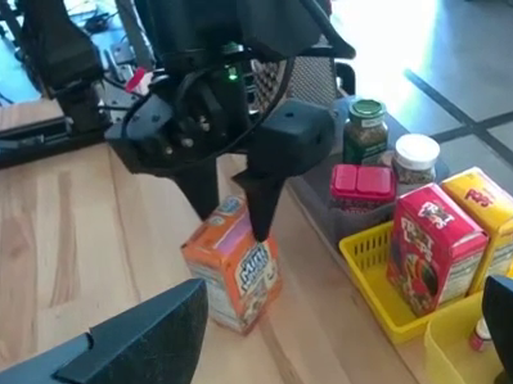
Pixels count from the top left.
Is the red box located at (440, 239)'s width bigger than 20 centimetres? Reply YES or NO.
NO.

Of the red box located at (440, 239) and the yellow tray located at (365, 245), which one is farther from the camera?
yellow tray

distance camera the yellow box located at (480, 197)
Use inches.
14.0

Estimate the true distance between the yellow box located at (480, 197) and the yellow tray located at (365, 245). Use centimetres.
12.5

